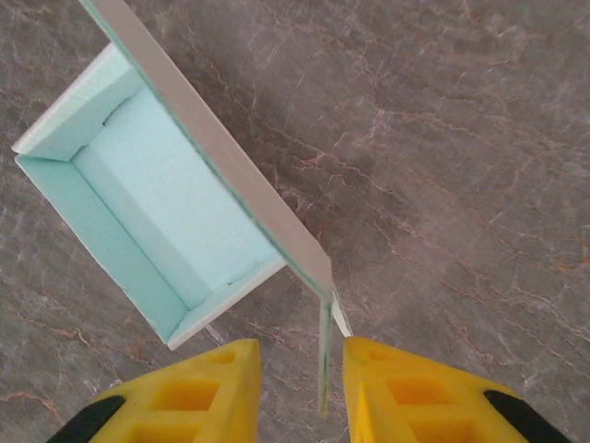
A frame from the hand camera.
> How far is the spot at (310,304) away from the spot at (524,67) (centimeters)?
That's roughly 19.2 cm.
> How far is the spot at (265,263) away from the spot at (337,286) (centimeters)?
That's roughly 5.1 cm.
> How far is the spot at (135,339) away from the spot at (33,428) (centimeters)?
That's roughly 11.8 cm.
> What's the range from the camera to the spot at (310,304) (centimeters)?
Estimated at 23.9 cm.
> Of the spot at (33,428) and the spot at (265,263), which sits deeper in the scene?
The spot at (33,428), by depth.
